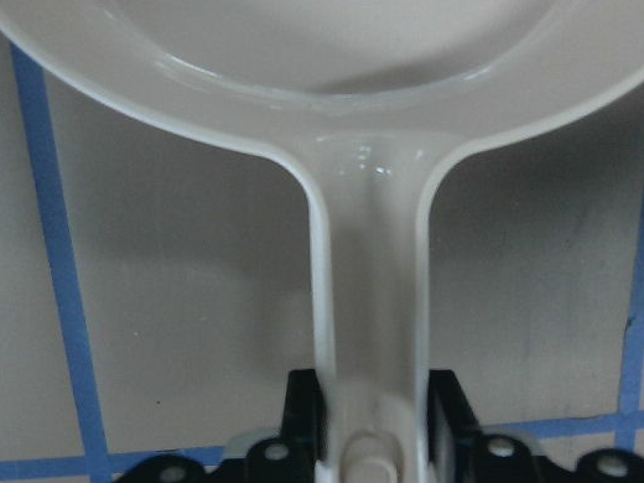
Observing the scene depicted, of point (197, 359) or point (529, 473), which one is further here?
point (197, 359)

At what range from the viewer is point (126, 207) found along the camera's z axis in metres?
0.222

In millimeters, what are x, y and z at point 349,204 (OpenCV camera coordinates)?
(8, -10, 156)

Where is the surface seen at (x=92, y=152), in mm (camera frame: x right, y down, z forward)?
(-85, -33, 217)

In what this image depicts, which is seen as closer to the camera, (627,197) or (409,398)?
(409,398)

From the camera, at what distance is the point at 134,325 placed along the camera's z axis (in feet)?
0.769

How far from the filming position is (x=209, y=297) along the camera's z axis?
233 mm

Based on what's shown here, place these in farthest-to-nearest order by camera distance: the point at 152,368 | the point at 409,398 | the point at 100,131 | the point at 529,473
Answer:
the point at 152,368 → the point at 100,131 → the point at 409,398 → the point at 529,473

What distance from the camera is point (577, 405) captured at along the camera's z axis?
0.841ft

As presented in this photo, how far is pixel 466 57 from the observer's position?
0.198m

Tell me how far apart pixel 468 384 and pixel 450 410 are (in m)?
0.129

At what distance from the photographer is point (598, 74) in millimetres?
155

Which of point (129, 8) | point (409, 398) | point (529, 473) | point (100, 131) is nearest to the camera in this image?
point (529, 473)

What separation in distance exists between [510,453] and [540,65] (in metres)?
0.128

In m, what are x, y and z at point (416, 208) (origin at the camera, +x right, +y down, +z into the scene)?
(0.025, -0.009, 0.153)

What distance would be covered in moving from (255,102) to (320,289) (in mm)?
74

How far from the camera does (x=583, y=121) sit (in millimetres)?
224

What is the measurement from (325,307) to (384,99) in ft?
0.271

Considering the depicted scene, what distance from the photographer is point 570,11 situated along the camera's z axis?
7.46 inches

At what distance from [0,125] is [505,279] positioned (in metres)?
0.203

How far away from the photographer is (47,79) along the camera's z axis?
0.210 metres

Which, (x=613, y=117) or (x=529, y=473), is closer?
(x=529, y=473)

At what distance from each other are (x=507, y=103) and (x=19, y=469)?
244 millimetres
